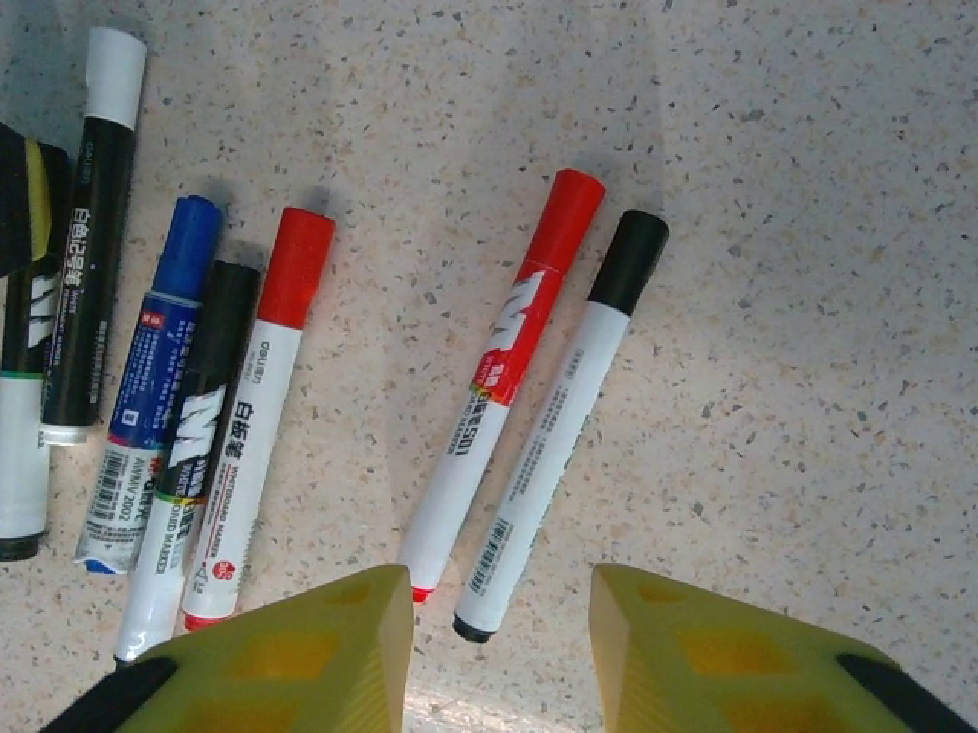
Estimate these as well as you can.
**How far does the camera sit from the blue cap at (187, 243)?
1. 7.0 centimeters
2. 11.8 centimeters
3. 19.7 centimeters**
3

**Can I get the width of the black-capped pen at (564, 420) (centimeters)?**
1.3 centimeters.

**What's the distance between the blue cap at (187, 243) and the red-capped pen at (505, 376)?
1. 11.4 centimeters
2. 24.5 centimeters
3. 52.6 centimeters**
1

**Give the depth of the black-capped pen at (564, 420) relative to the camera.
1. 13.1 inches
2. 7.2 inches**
2

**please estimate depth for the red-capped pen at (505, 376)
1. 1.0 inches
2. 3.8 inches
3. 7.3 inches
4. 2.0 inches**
3

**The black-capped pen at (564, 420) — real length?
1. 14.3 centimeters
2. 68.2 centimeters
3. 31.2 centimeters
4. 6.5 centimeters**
1

